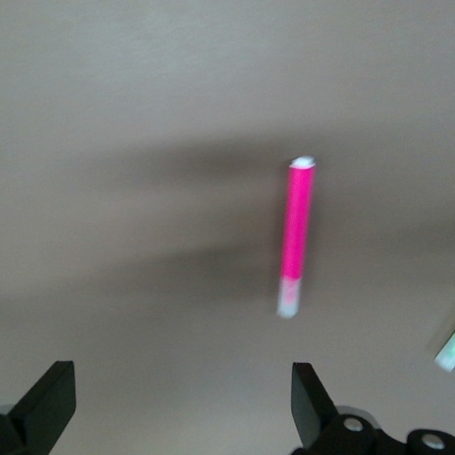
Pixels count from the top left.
TCP centering move for the marker at (302, 166): Right 79 millimetres, up 100 millimetres.
fingers to the marker at (302, 166) forward along the gripper's axis: 111 millimetres.
